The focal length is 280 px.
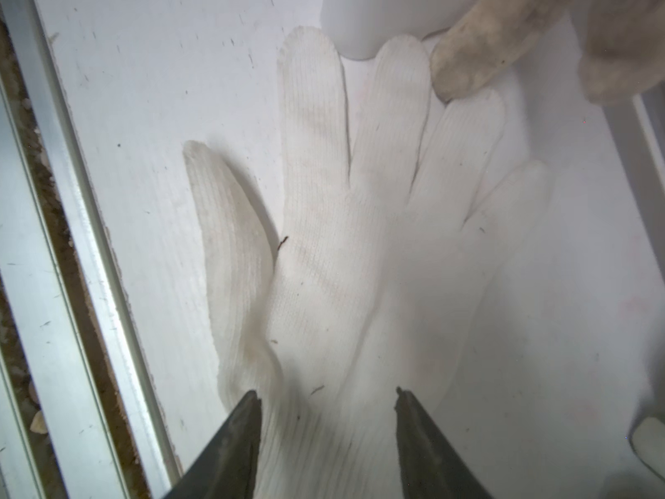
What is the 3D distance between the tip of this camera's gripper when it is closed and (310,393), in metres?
0.024

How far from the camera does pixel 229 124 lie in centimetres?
12.3

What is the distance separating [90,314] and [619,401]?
252 millimetres

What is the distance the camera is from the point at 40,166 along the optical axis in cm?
11.5

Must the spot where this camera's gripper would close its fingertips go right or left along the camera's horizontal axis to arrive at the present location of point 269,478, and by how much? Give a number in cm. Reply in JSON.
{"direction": "left", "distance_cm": 2.4}

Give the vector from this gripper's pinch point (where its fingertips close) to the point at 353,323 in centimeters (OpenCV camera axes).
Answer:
(1.1, -2.1, 2.3)

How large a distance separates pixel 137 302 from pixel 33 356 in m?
0.044

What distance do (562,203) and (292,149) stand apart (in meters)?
0.136

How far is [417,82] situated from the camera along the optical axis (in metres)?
0.131

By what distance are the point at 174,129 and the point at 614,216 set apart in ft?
0.720

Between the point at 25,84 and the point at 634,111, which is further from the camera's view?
the point at 634,111

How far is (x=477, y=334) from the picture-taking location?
135 millimetres

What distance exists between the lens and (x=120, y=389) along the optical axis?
11.5 centimetres

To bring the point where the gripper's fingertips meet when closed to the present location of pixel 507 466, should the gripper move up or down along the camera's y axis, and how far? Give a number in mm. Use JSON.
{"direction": "down", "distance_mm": 46}

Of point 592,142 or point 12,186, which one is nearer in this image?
point 12,186

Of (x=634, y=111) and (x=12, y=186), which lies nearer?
(x=12, y=186)

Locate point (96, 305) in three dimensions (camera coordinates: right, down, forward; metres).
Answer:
(-0.099, 0.022, 0.115)

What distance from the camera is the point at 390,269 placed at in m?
0.122

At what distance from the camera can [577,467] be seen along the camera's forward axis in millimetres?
141

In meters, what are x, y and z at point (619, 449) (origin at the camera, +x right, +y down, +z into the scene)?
(0.144, 0.094, 0.144)

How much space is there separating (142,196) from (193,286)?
0.139 ft

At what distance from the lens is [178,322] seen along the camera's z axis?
0.118 metres

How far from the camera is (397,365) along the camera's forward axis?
12.2cm

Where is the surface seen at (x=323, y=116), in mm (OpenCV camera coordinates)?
(-4, -57, 128)
